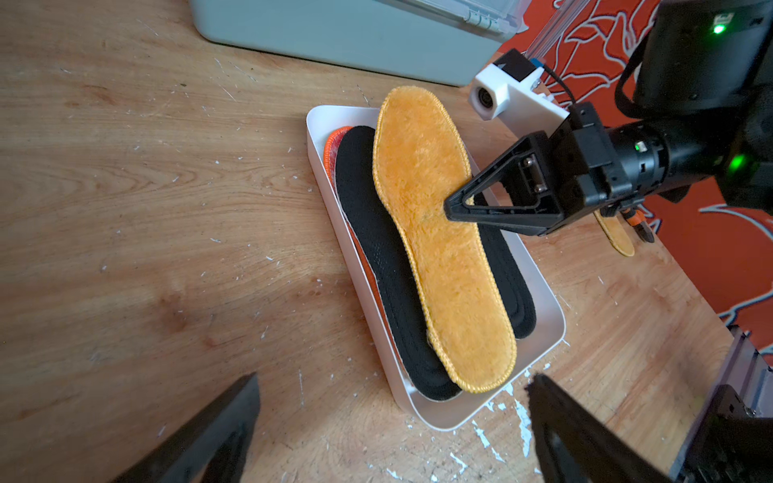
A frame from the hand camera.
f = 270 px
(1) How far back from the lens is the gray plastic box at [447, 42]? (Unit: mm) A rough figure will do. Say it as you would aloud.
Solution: three hundred seventy-three millimetres
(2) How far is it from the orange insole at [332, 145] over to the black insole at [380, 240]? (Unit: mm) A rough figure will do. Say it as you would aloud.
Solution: one hundred one millimetres
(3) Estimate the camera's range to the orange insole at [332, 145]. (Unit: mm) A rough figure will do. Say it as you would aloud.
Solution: two hundred fifty-six millimetres
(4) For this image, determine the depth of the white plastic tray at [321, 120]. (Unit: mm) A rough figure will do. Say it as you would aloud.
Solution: two hundred sixty millimetres
